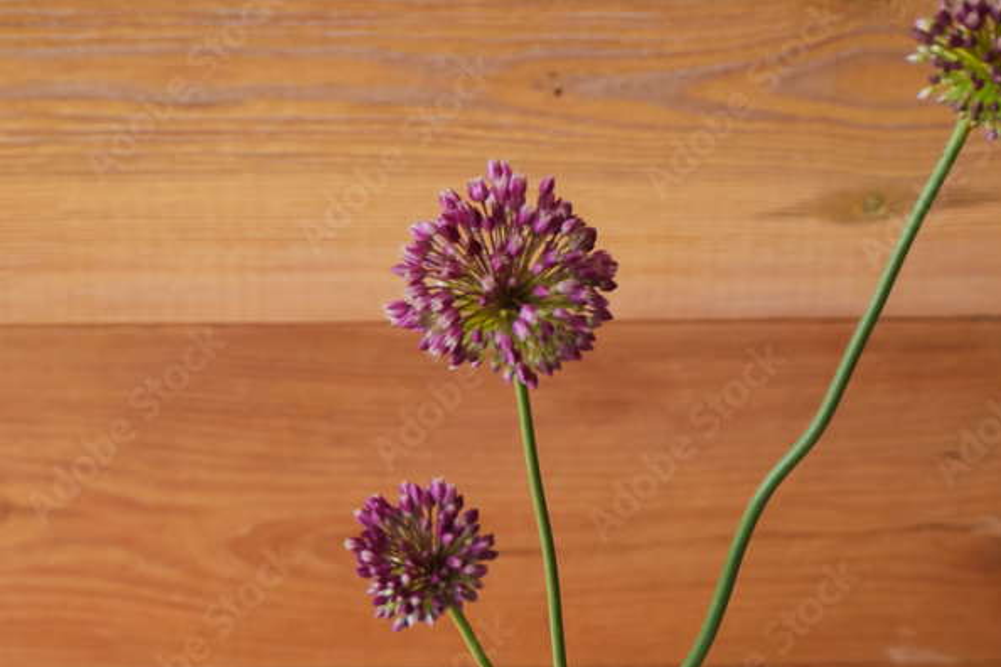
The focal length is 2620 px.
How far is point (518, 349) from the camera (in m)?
0.660
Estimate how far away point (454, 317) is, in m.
0.664
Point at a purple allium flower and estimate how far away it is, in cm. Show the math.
Location: (504, 278)
Edge pixels: (396, 263), (612, 290)
Size in the image = √((612 - 396)² + (290 - 263)²) = 218 px
Physical size ≈ 5.5 cm
Depth = focal length × physical size / size in the image = 2620 × 5.5 / 218 = 66.1 cm
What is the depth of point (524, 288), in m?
0.660
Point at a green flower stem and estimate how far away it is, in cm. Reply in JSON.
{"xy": [772, 482], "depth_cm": 69.4}
